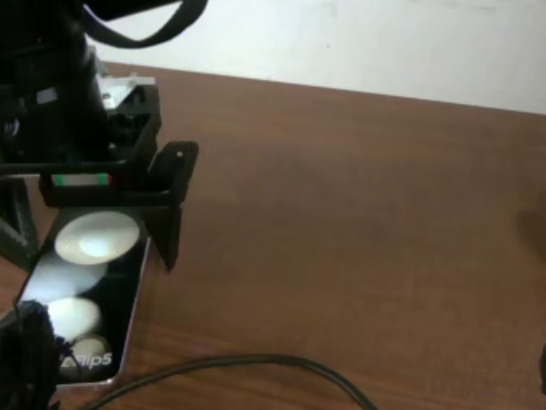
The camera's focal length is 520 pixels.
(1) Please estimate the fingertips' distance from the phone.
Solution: 286 millimeters.
